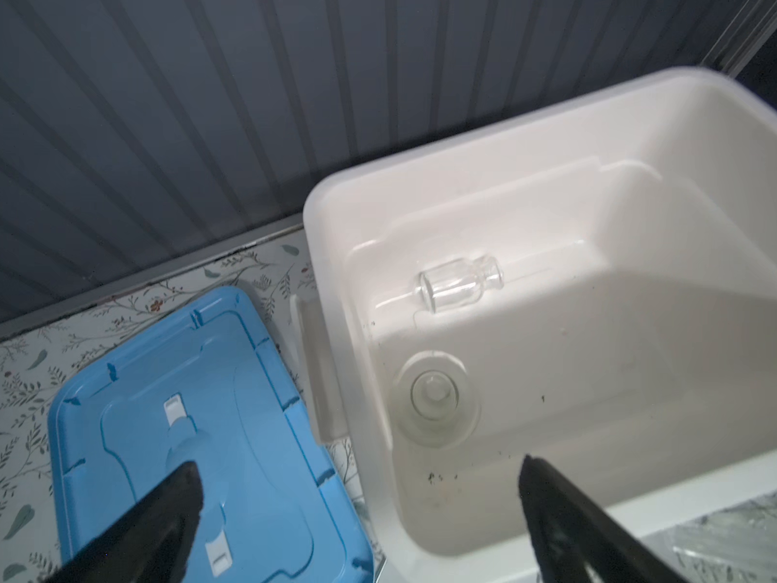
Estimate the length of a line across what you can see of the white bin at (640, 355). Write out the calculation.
True size ≈ 24.5 cm
Opposite edges: (529, 114), (659, 529)
Size in the image = √((659 - 529)² + (529 - 114)²) = 435 px
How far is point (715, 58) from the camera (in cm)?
50.8
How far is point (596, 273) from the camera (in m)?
0.366
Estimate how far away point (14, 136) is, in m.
0.296
